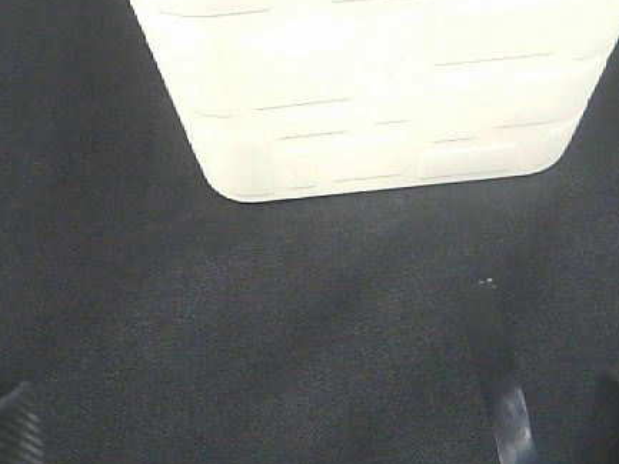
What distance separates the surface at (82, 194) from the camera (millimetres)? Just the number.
384
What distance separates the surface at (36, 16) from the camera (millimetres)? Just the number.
476
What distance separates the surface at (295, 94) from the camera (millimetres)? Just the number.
308
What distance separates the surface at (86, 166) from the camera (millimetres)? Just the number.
397
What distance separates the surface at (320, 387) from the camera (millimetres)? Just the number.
315
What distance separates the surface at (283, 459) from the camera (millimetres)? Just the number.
297
